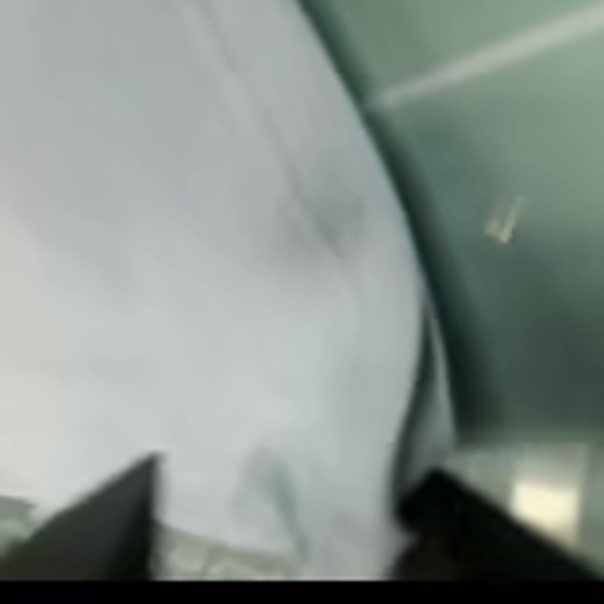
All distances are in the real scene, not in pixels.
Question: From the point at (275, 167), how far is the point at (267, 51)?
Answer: 2.1 cm

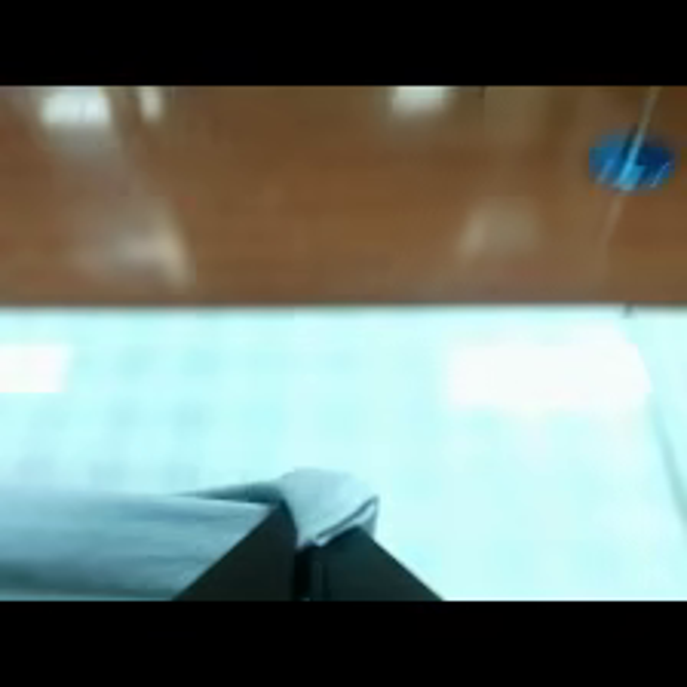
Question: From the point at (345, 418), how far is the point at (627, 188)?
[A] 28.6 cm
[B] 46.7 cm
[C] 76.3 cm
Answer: [B]

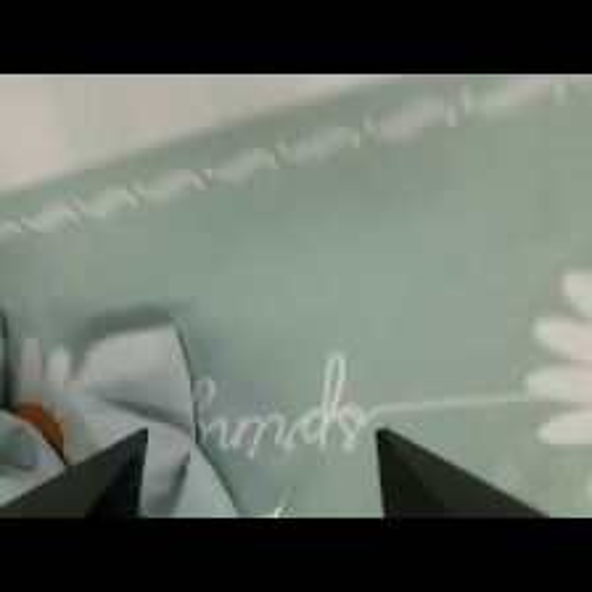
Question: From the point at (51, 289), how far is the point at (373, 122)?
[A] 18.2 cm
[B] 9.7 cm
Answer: [A]

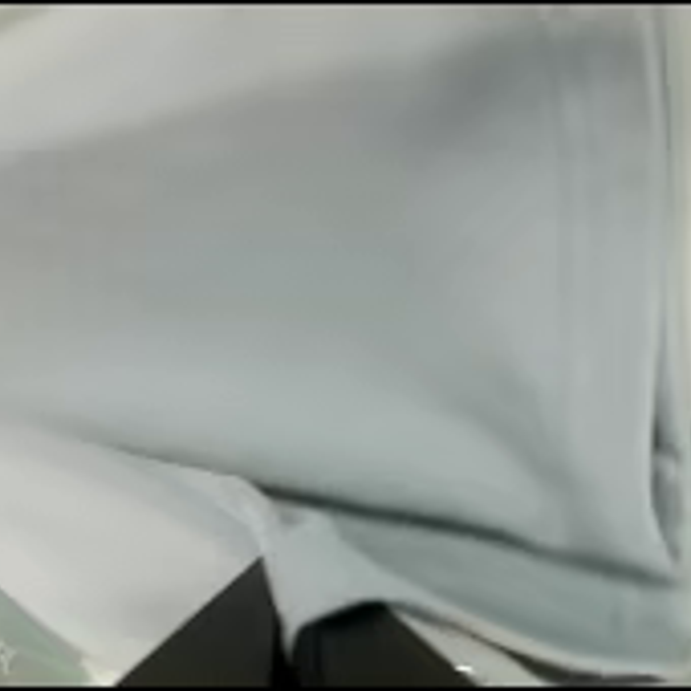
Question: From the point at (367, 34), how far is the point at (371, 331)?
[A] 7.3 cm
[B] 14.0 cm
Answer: [A]

